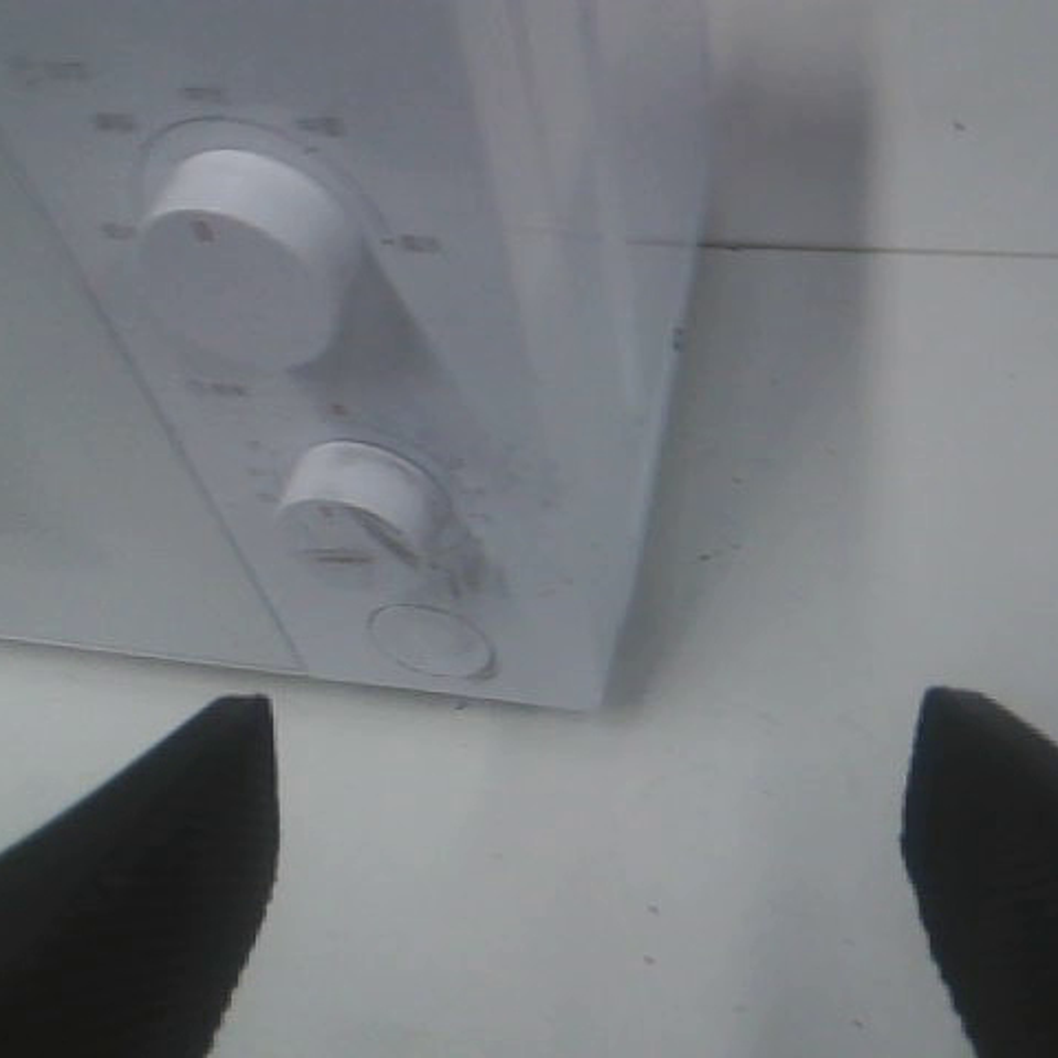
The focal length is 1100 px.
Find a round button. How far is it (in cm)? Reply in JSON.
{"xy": [250, 252], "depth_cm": 18.9}
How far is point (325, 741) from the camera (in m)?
0.34
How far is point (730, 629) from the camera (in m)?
0.36
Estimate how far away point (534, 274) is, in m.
0.21
